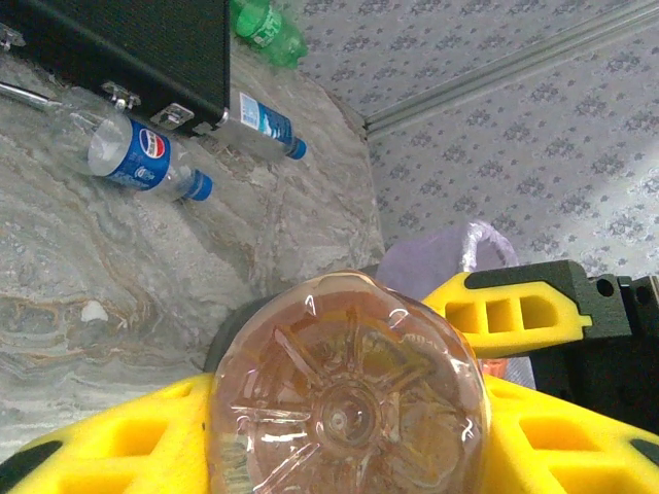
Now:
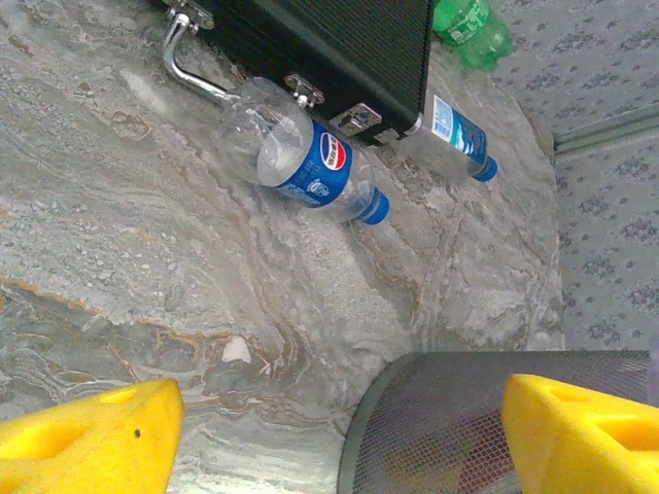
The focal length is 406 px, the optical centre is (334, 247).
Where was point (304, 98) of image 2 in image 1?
[122, 101]
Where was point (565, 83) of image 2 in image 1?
[360, 76]
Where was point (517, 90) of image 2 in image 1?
[325, 81]
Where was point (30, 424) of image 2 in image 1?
on the gripper
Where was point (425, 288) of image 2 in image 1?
[258, 249]
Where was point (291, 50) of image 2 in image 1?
[103, 63]
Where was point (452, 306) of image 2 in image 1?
[284, 261]
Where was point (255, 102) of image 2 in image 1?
[76, 108]
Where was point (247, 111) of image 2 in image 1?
[70, 115]
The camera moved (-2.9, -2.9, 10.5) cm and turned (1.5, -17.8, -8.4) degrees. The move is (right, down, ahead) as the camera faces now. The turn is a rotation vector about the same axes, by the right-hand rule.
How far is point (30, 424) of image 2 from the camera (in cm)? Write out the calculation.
Match in image 1: it moves with the camera, so can't triangulate
Depth ≈ 6.9 cm
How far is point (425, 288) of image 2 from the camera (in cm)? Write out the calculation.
Match in image 1: (258, 249)
Lens distortion: small
Corrected for the turn = (258, 249) rotated by (-1.5, 17.8, 8.4) degrees = (385, 258)
Disparity in x = 385 - 425 = -40 px
Pixels from centre = 385 - 334 = 51 px
Depth = (focal length * move right - pixels from centre * move ahead) / disparity = (406 * (-2.9) - 51 * 10.5) / (-40) = (-1177.4 - 535.5) / (-40) = -1712.9 / (-40) = 42.8 cm
